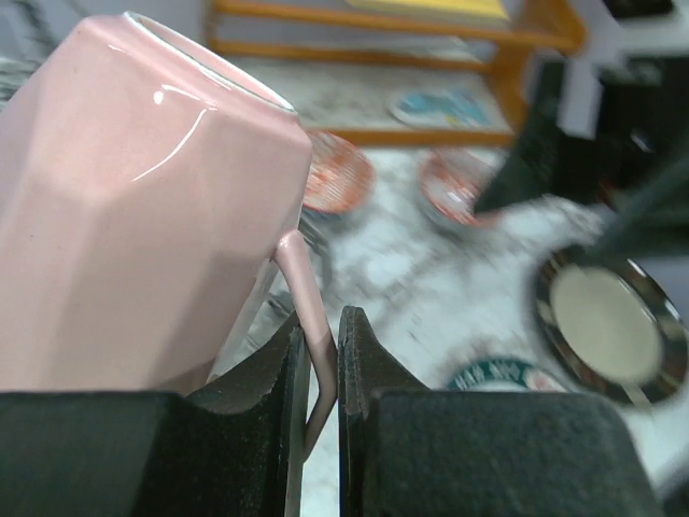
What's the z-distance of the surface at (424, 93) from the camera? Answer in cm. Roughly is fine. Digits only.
67
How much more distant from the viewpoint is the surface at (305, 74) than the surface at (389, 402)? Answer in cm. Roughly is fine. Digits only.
60
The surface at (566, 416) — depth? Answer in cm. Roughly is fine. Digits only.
3
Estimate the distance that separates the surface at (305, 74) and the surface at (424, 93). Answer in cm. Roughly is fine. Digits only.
19
